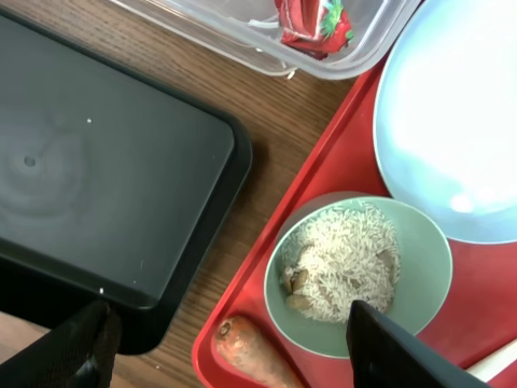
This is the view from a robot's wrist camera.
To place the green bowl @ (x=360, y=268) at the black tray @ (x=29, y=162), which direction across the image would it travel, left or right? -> Left
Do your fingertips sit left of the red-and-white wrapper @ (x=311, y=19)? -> Yes
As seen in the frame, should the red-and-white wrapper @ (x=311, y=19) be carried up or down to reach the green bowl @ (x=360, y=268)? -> Down
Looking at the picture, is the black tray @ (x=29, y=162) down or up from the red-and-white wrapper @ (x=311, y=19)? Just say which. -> Down
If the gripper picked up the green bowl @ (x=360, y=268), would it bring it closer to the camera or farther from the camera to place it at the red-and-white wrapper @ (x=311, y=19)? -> Closer
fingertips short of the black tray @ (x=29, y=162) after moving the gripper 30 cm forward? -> No
